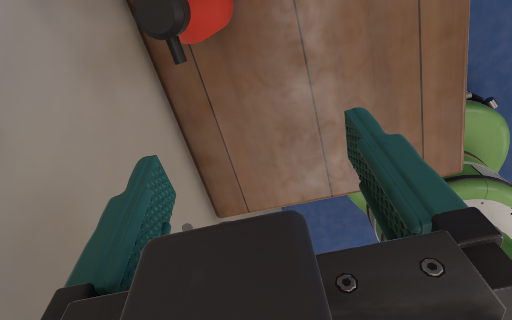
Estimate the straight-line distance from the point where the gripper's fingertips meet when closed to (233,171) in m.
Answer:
0.323

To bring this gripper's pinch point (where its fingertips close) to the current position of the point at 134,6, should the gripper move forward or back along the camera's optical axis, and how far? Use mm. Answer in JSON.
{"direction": "forward", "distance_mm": 45}

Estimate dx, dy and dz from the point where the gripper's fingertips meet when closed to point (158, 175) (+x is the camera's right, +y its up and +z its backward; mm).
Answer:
(-47, -10, 7)

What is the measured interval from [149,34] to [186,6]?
0.107 ft

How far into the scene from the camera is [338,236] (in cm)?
149.8

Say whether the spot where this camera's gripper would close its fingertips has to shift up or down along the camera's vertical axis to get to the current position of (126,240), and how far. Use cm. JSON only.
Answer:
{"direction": "down", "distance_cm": 3.1}

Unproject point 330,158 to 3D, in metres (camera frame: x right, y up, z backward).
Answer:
(0.112, 0.002, -0.459)

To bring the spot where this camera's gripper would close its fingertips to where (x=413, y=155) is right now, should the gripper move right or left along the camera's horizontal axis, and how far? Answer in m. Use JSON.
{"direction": "right", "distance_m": 0.057}

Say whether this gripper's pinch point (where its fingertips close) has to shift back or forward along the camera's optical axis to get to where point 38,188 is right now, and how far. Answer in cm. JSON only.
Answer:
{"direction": "forward", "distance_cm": 4.5}

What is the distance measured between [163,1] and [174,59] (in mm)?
40

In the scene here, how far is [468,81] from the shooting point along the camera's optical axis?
3.669 ft

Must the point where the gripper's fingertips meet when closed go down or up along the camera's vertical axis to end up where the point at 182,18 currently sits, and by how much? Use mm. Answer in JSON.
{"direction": "up", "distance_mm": 94}

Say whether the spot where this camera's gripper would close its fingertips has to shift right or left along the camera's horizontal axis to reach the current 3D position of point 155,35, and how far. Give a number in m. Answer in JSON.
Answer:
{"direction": "left", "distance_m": 0.069}

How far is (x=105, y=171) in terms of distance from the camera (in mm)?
273

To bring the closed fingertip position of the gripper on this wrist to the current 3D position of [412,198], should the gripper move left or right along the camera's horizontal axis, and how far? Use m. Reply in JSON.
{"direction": "right", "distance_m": 0.048}

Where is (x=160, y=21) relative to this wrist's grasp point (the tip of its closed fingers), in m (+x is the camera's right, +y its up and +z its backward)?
(-0.063, 0.091, -0.047)

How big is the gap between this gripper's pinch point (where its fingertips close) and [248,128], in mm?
288

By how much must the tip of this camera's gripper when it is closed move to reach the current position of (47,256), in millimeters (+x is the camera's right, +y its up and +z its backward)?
(-135, -66, -41)

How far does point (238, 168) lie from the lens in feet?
1.560

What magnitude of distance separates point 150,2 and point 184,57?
0.136 ft
